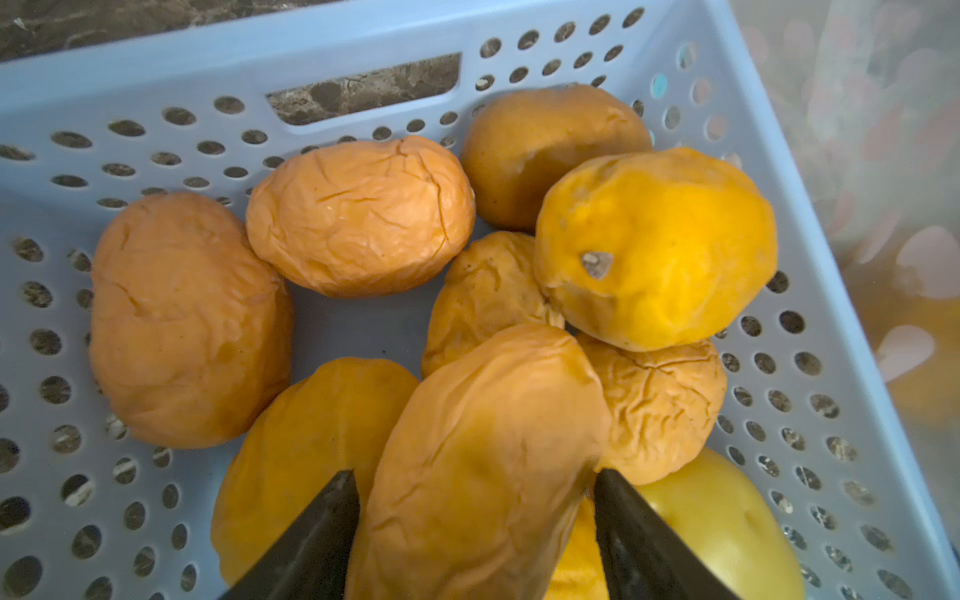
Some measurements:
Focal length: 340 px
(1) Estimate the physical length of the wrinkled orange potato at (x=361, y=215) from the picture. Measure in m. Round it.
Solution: 0.08
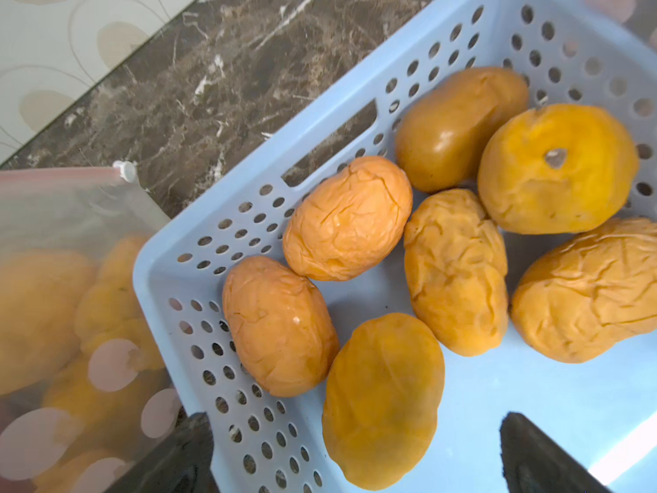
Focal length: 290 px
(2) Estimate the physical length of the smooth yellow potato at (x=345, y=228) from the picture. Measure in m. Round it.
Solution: 0.08
